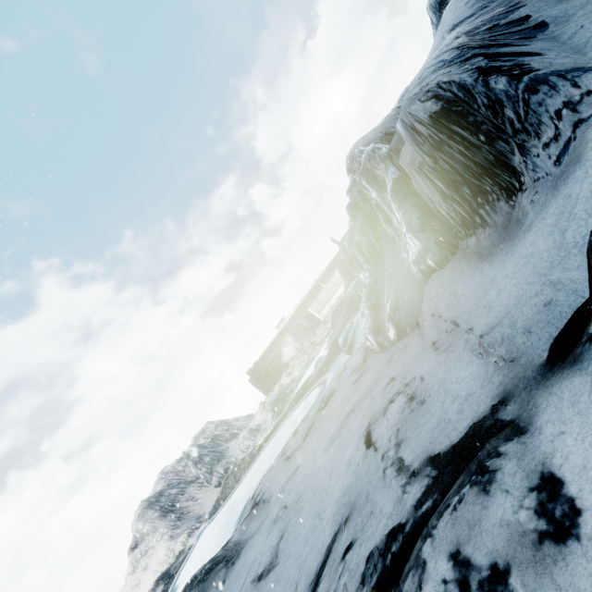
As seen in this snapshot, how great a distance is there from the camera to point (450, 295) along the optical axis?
19.8ft

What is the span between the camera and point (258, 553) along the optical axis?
6.95 m

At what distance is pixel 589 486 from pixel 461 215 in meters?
4.99

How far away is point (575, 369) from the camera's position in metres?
2.45

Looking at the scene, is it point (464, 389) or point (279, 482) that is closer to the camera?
point (464, 389)

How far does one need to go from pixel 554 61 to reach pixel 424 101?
5.45 ft

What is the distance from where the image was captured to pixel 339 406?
9531 mm

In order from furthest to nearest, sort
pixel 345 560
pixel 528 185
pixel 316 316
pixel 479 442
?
1. pixel 316 316
2. pixel 528 185
3. pixel 345 560
4. pixel 479 442

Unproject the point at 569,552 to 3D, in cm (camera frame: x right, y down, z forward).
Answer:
(155, 146, 168)

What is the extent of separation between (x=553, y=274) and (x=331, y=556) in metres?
4.57

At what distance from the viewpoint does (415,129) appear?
5273mm

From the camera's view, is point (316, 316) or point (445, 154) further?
point (316, 316)

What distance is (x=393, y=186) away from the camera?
7.10m

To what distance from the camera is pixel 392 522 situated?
128 inches

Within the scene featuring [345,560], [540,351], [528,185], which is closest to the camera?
[540,351]

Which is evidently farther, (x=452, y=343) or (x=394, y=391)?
(x=394, y=391)

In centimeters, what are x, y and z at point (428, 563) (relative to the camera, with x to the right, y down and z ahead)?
(102, 205, 227)

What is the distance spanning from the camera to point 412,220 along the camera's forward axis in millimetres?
6793

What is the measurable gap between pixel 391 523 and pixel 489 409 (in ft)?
5.41

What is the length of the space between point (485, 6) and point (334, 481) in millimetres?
10106

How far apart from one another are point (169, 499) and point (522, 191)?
34564 millimetres

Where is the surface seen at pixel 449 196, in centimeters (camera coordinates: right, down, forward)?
(294, -191, 568)

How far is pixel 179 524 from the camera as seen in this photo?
24.2 m
